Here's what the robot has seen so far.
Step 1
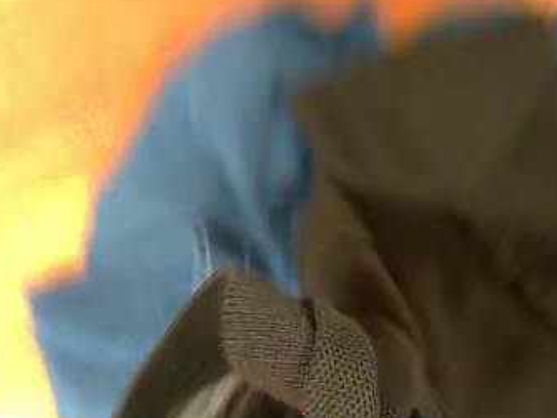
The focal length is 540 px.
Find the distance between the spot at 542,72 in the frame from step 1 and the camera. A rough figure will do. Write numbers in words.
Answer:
thirty-one centimetres
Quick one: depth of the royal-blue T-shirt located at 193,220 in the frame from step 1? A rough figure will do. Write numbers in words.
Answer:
twenty-nine centimetres
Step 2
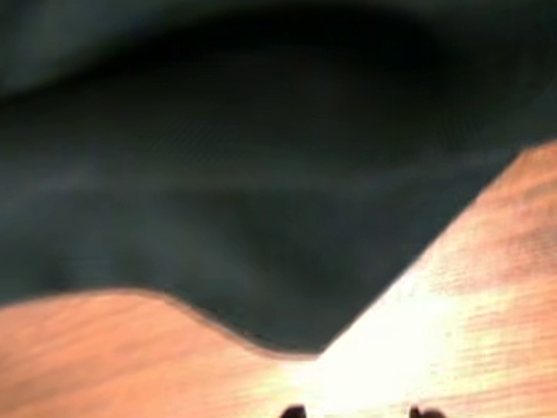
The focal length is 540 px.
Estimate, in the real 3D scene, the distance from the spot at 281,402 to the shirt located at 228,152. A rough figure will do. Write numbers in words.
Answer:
nine centimetres
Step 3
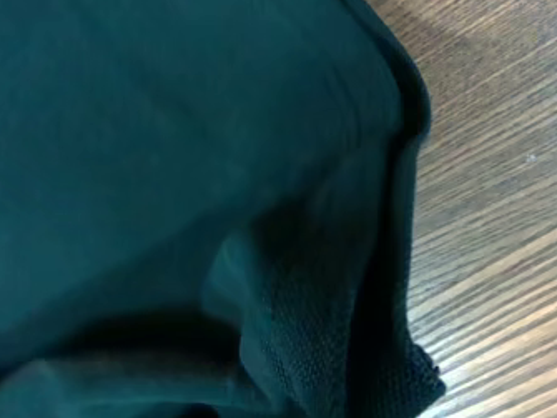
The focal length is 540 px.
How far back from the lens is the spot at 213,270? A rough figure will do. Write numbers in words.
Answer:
twenty centimetres
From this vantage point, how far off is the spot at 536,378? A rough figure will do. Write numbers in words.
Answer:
nineteen centimetres
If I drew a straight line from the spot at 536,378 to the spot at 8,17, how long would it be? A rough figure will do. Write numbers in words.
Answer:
twenty-two centimetres
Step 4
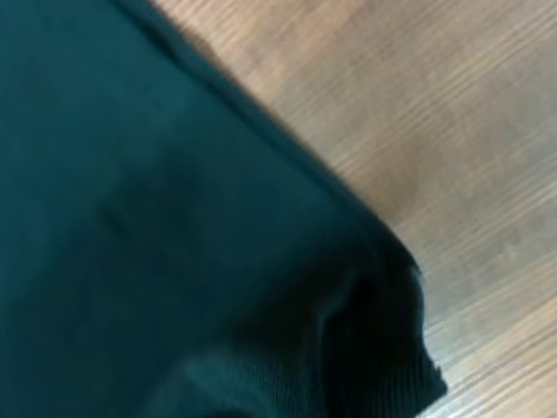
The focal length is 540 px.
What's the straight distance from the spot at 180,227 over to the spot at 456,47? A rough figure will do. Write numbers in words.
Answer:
eleven centimetres
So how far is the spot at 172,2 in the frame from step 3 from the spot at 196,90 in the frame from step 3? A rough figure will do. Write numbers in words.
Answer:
three centimetres
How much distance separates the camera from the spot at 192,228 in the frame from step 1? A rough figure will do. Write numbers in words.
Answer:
twenty-nine centimetres
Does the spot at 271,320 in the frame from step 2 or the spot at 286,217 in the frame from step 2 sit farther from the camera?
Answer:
the spot at 271,320 in the frame from step 2
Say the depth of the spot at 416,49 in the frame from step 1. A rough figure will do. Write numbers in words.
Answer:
thirty-two centimetres
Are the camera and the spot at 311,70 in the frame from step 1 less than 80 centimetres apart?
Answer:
yes
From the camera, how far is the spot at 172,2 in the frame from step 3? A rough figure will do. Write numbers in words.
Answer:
seventeen centimetres
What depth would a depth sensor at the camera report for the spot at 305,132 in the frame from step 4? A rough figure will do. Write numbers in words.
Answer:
eighteen centimetres
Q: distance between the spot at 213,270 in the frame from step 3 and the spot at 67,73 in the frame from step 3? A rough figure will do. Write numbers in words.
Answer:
eight centimetres
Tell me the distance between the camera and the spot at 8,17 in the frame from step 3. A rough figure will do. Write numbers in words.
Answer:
nineteen centimetres
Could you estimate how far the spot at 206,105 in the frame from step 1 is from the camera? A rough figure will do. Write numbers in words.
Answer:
thirty centimetres
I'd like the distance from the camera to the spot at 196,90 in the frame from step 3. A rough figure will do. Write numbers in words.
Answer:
eighteen centimetres
